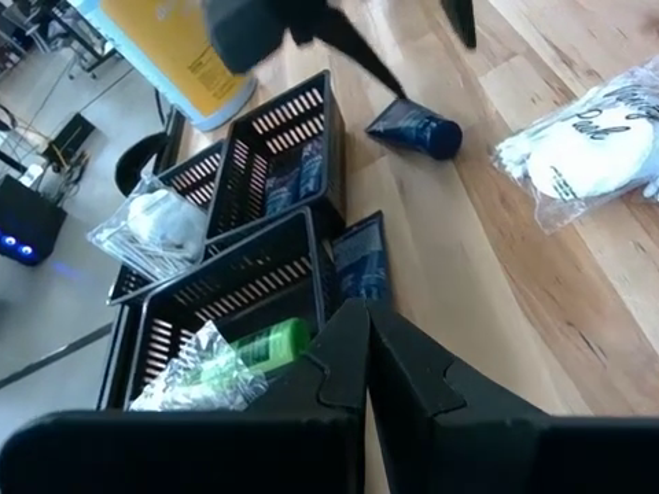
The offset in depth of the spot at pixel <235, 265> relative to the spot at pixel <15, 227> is -277 centimeters.
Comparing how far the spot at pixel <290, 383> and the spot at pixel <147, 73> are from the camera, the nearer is the spot at pixel <290, 383>.
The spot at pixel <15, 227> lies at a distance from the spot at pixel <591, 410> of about 373 centimeters.
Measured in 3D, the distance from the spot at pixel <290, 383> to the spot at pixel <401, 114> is 32 centimeters.
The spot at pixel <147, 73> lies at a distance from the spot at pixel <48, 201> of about 343 centimeters.
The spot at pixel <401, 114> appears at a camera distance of 35 centimeters.
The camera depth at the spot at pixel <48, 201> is 336 centimeters.
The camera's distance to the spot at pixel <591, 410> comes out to 20 centimeters.
